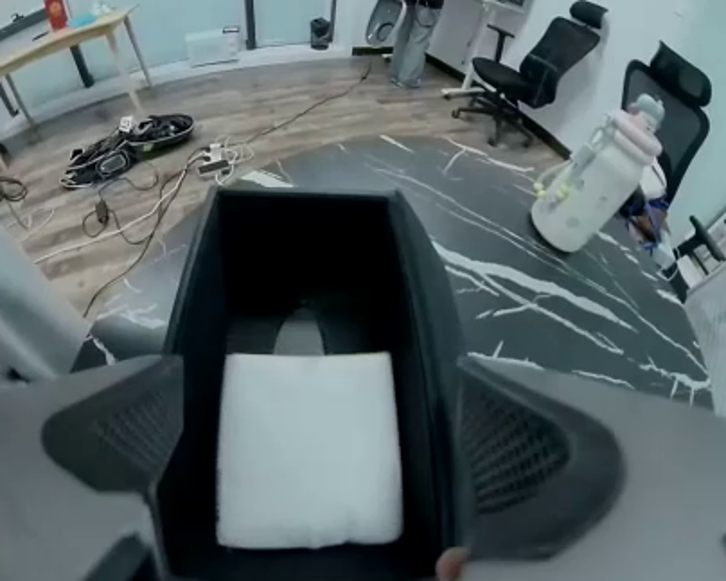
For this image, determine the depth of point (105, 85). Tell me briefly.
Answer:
Around 128.0 cm.
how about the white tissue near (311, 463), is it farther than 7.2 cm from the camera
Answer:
Yes
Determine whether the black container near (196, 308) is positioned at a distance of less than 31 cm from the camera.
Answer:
Yes
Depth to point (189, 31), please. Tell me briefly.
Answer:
Somewhere near 146.4 cm.
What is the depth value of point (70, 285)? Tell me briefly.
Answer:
76.8 cm.
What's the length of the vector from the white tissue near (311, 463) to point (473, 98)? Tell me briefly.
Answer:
~289.3 cm
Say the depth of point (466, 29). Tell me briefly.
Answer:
It's about 193.3 cm away.
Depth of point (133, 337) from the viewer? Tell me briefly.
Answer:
Approximately 18.2 cm.
